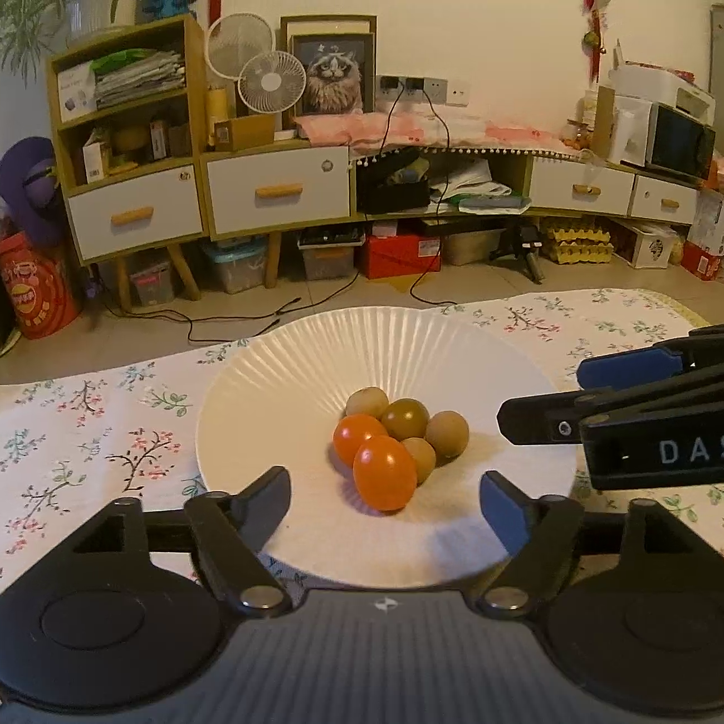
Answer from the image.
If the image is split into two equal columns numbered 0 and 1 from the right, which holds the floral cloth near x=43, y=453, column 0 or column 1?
column 1
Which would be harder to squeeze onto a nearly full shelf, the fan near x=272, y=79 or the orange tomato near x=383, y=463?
the fan
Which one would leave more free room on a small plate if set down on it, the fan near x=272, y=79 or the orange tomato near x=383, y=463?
the orange tomato
